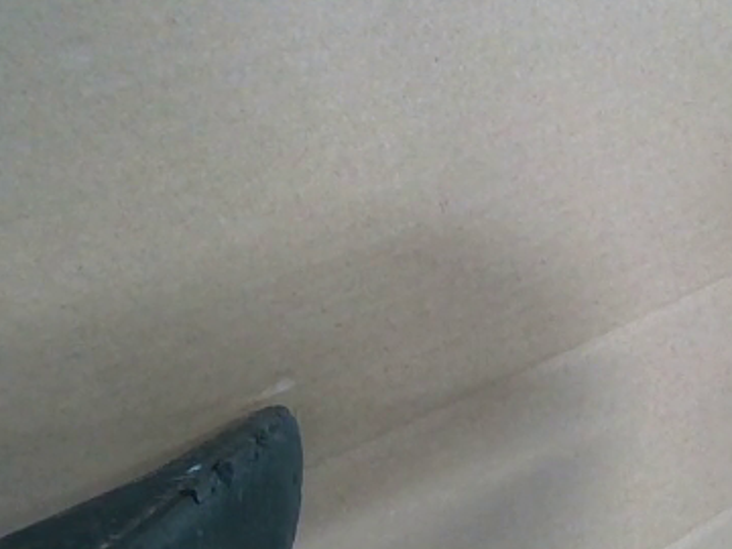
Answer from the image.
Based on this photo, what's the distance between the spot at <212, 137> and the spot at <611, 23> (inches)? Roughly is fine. 3 in.
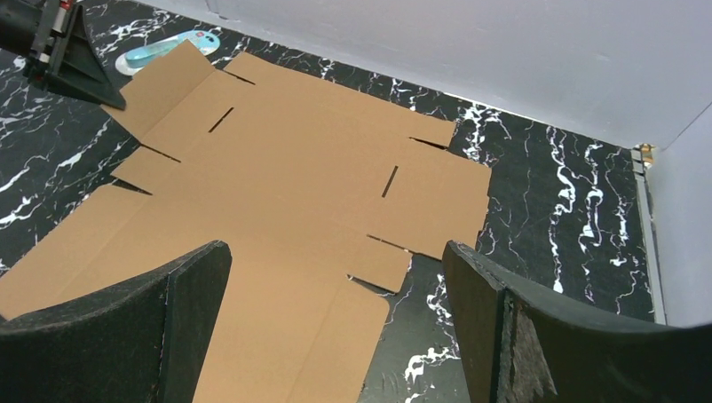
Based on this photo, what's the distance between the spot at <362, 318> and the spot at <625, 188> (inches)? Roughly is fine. 17 in.
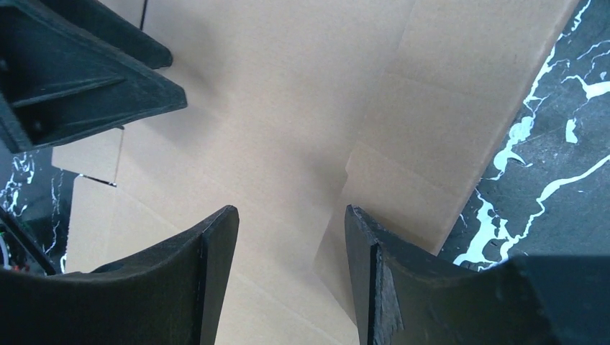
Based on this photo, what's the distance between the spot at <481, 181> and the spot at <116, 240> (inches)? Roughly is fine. 13 in.
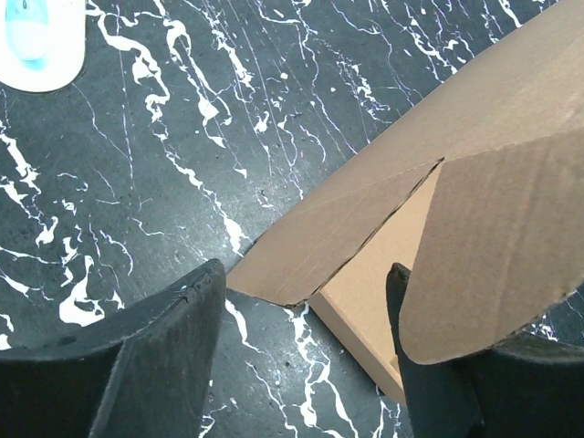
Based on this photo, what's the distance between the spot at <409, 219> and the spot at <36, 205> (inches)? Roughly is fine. 12 in.
